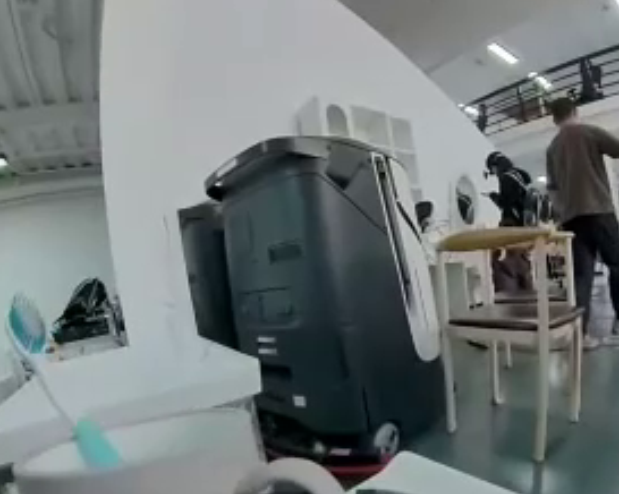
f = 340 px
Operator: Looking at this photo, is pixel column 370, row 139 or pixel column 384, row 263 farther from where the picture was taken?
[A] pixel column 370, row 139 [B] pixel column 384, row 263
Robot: A
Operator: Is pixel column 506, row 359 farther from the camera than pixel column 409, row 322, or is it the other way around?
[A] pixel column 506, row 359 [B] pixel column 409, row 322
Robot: A
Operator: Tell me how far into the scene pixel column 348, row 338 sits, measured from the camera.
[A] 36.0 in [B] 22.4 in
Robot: A
